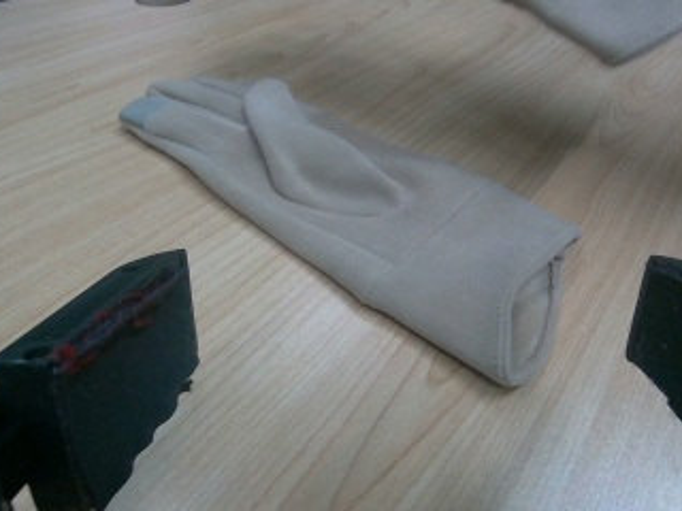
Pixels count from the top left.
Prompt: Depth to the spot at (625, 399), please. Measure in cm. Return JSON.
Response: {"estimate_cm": 14.3}

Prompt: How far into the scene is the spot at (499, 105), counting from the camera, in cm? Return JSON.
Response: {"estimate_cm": 28.4}

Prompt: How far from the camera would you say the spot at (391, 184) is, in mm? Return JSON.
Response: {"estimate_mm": 216}

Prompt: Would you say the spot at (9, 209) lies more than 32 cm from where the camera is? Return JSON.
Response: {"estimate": false}

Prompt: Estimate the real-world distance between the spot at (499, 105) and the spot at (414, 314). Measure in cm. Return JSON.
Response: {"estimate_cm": 18.3}

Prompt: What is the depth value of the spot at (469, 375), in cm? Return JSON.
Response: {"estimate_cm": 15.0}

